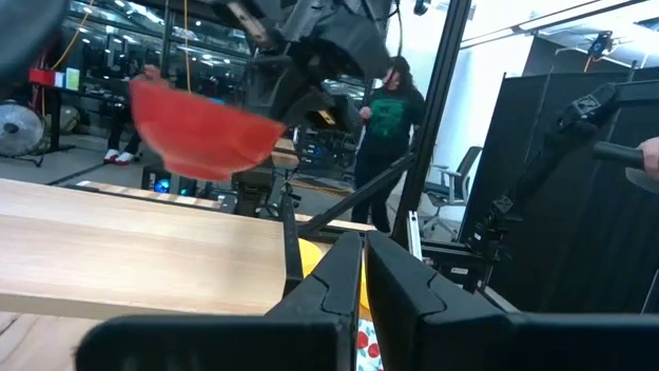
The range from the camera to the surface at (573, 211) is 2.150m.
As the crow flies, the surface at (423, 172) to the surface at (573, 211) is 1.939m.
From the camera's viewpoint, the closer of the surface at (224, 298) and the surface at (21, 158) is the surface at (224, 298).
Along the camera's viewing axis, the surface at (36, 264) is 0.222m out.
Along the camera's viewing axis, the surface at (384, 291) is 0.081m out.
